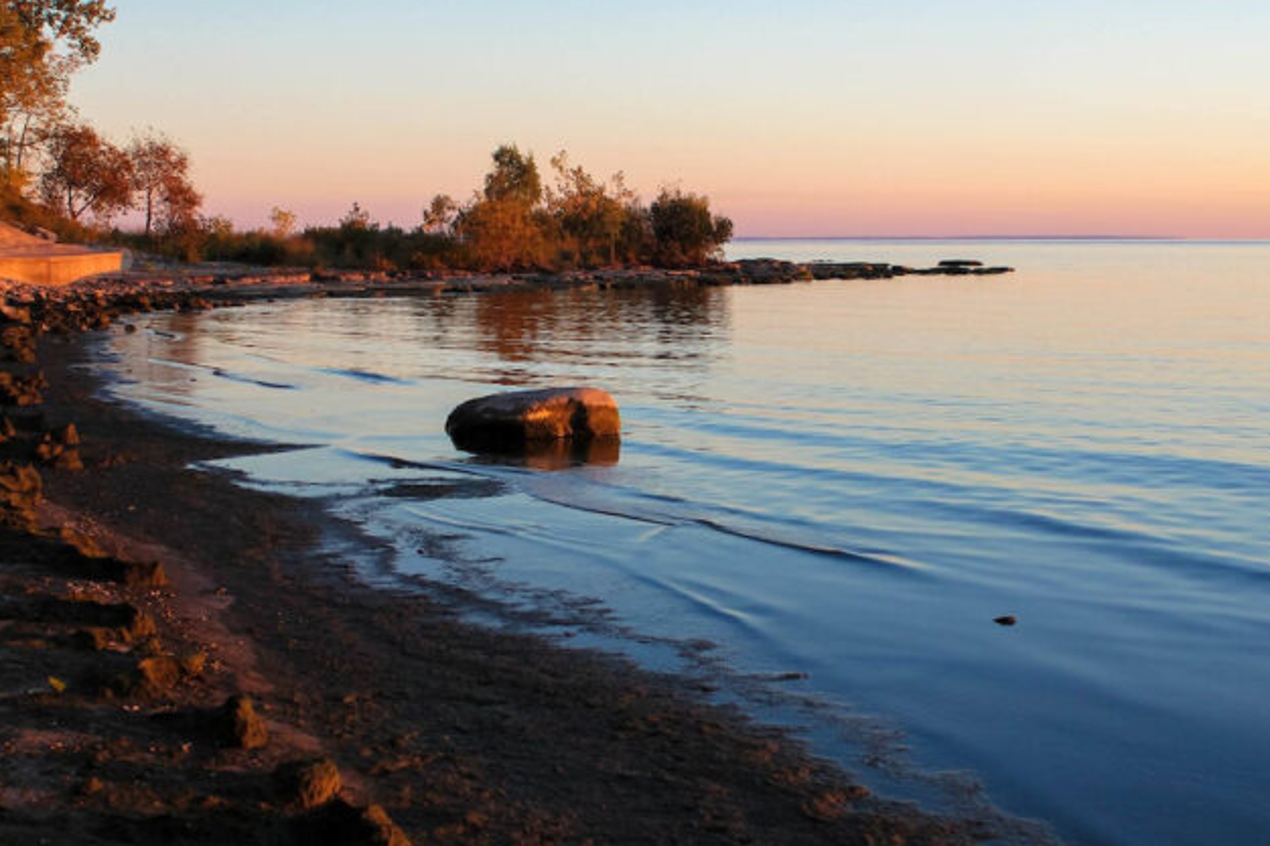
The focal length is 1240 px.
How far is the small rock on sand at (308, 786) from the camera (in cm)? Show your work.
Endpoints: (274, 783), (343, 783)
Real size ≈ 27.5 cm
Size in the image = 343 − 274 = 69 px
Distance from the camera = focal length × real size ÷ size in the image = 1240 × 27.5 ÷ 69 = 494.2 cm
